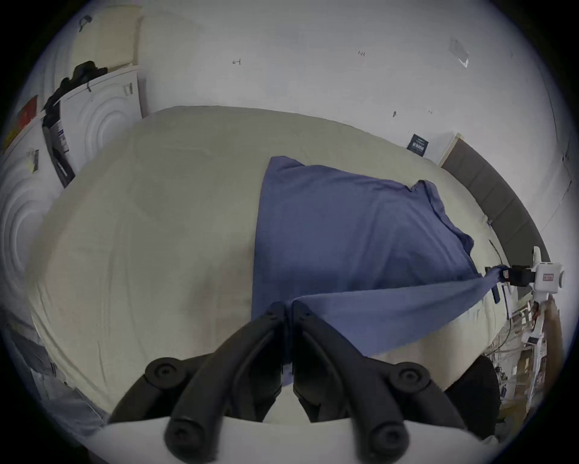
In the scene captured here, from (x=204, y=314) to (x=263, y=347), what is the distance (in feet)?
0.47

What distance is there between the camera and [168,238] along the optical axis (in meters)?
0.22

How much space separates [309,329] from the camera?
0.251 ft

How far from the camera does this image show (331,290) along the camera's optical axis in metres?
0.22

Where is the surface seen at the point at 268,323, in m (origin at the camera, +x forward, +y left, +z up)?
(0.083, 0.012, -0.048)

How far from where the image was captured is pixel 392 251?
0.28 metres

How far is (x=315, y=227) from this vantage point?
0.28 m

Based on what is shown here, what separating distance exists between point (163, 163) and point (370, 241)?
48.7cm

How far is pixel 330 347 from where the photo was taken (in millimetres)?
62

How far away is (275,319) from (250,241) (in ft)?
0.55

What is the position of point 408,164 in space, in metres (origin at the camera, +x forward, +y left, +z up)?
(0.645, -0.563, 0.323)

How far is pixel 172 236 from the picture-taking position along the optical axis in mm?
221

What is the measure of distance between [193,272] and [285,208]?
7.08 inches

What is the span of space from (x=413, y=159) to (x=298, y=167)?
841mm

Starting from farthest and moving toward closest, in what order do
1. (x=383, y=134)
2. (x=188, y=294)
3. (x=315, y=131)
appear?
1. (x=383, y=134)
2. (x=315, y=131)
3. (x=188, y=294)

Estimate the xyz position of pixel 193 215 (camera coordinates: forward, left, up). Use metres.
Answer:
(0.250, 0.156, 0.029)

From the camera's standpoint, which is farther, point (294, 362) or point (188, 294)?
point (188, 294)

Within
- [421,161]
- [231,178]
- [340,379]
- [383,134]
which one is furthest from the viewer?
[383,134]

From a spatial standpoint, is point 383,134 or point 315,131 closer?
point 315,131

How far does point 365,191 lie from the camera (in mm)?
370

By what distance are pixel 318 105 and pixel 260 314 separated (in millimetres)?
1047

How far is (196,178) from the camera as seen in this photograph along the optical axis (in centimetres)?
30.2
